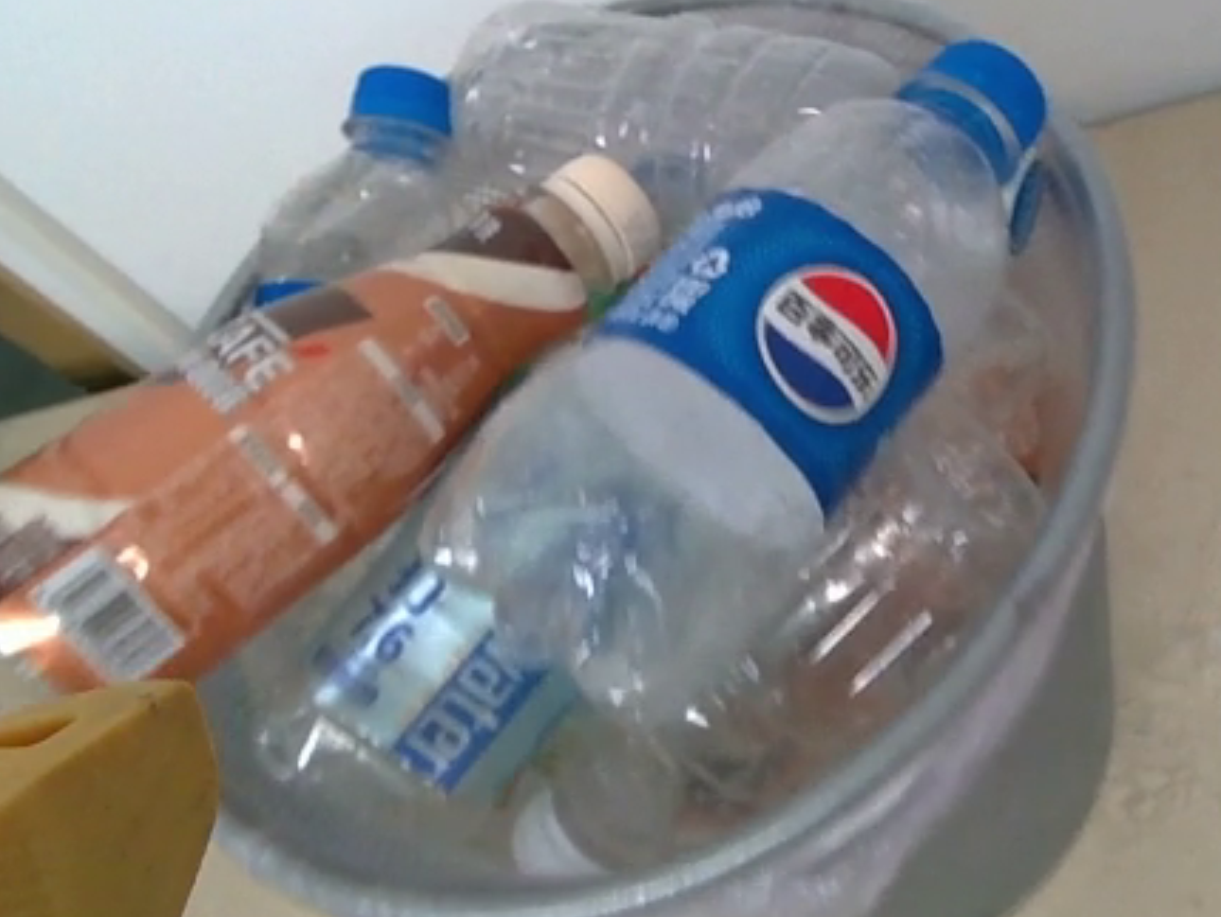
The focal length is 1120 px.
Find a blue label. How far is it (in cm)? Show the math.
Location: (773, 299)
Opposite edges: (678, 243), (902, 418)
Size in the image = √((902 - 678)² + (418 - 243)²) = 284 px
Physical size ≈ 5.2 cm
Depth = focal length · physical size / size in the image = 1120 · 5.2 / 284 = 20.5 cm
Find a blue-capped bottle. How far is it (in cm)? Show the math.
Location: (634, 509)
Opposite edges: (664, 257), (869, 453)
Size in the image = √((869 - 664)² + (453 - 257)²) = 284 px
Physical size ≈ 5.1 cm
Depth = focal length · physical size / size in the image = 1120 · 5.1 / 284 = 20.1 cm
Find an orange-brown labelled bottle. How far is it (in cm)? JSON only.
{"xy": [154, 537], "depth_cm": 21.5}
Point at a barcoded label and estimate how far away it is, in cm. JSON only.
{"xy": [112, 623], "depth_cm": 21.1}
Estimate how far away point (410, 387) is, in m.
0.241
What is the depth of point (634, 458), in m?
0.183
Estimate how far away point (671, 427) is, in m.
0.184
